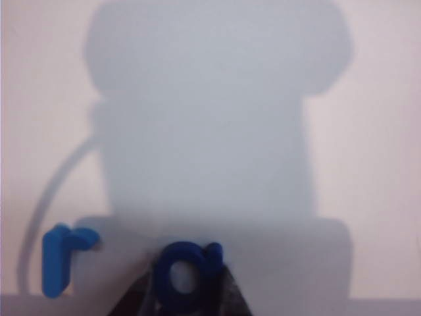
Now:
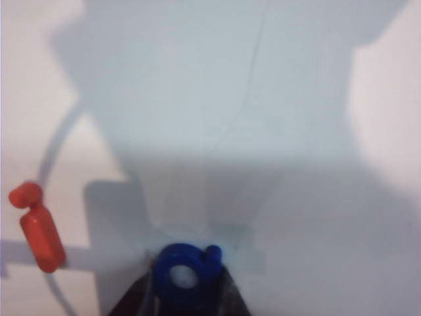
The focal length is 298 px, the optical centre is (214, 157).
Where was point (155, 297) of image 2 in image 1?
on the gripper
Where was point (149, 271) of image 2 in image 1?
on the gripper
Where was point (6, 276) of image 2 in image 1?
out of view
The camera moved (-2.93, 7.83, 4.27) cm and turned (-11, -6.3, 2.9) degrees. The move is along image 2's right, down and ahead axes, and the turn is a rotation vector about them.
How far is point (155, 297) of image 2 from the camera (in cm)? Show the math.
In image 1: it moves with the camera, so can't triangulate
Depth by eye ~ 9.6 cm
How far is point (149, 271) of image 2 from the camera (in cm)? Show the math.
In image 1: it moves with the camera, so can't triangulate
Depth by eye ~ 9.1 cm
